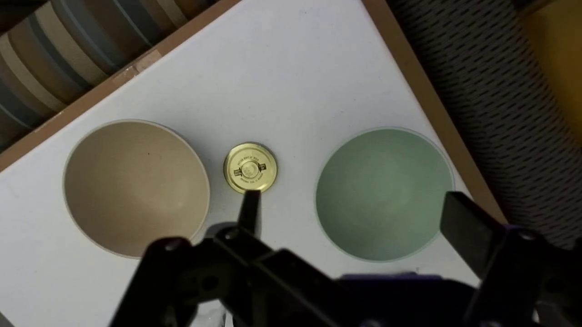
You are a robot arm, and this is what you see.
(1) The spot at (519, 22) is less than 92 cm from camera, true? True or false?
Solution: true
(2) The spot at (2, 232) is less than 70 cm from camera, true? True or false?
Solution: true
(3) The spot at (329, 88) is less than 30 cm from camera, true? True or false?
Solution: false
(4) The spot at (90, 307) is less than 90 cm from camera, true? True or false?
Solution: true
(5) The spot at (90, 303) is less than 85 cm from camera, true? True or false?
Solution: true
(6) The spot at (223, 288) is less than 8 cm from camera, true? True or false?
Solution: false
